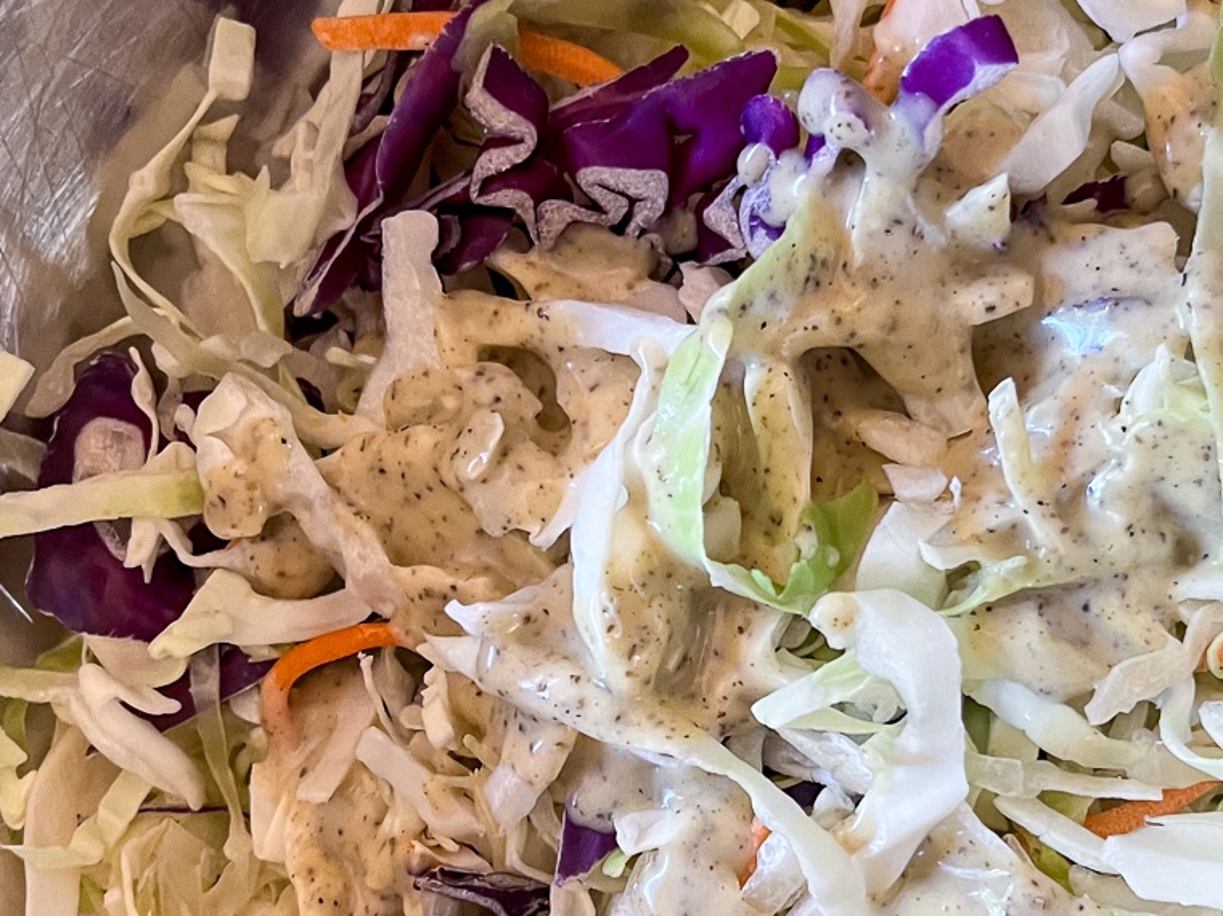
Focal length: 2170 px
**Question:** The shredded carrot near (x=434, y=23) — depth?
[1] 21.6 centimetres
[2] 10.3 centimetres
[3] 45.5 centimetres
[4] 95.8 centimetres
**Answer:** 1

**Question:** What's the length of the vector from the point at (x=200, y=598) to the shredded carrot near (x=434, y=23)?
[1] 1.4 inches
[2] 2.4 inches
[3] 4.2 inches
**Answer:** 2

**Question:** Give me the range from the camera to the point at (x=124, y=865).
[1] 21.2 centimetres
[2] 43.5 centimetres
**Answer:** 1

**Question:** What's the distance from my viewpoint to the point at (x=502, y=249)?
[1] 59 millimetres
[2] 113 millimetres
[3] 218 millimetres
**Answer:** 3

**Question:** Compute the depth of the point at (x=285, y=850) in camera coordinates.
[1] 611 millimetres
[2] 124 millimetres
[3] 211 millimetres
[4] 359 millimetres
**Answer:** 3

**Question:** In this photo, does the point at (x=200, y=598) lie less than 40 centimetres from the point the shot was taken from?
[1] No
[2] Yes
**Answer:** 2

